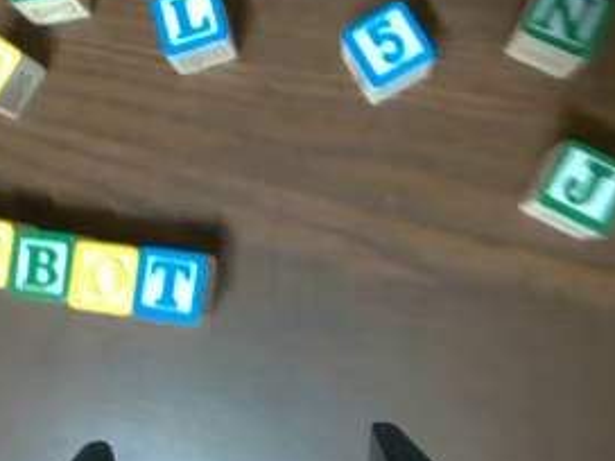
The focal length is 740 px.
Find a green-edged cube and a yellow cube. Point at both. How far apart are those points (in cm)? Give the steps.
Green-edged cube: at (577, 197), depth ≈ 29.7 cm
Yellow cube: at (105, 263), depth ≈ 32.8 cm
Gap across the image ≈ 19.9 cm
Depth gap = 32.8 - 29.7 = 3.1 cm
Straight-line distance = √(gap across the image² + depth gap²) = √(19.9² + 3.1²) = 20.1 cm
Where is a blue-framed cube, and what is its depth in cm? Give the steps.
Location: (387, 46)
Opposite edges: (351, 74), (424, 30)
Size in the image = √((424 - 351)² + (74 - 30)²) = 85 px
True size ≈ 3.6 cm
Distance from the camera = focal length × true size / size in the image = 740 × 3.6 / 85 = 31.3 cm
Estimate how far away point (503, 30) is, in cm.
33.6
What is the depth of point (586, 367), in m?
0.320
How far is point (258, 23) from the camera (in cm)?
35.6
